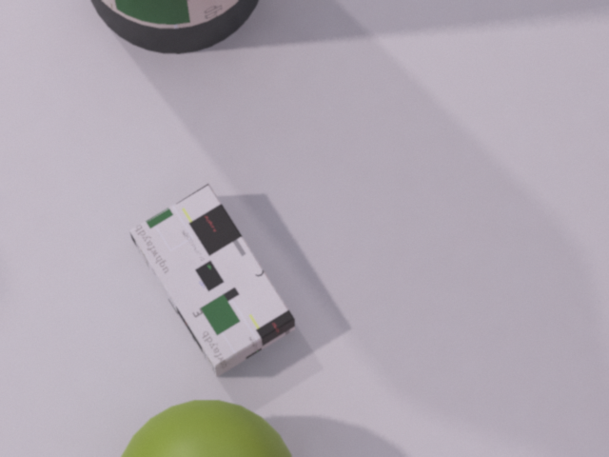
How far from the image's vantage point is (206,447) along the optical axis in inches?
43.70

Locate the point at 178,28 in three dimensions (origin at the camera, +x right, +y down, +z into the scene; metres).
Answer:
(-0.058, -0.093, 1.191)

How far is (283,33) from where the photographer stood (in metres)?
1.231

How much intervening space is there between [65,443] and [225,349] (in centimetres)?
8.8

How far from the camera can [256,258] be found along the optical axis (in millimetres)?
1180

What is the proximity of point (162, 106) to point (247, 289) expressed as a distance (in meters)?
0.107

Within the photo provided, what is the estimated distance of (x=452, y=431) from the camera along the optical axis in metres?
1.186

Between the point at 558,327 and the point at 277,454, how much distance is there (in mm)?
159

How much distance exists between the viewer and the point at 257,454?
111.4 cm

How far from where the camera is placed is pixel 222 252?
1.180 m

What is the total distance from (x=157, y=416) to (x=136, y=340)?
7.1cm

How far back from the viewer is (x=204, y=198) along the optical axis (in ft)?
3.890

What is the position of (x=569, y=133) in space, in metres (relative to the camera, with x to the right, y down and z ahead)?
(0.126, -0.045, 1.219)

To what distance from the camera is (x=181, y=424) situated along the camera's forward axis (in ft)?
3.671

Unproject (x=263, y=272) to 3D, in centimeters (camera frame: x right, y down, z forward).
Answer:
(-1.9, 2.0, 117.8)

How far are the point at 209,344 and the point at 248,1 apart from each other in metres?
0.166

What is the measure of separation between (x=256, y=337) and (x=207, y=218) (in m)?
0.060

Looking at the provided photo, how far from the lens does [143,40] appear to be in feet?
3.988
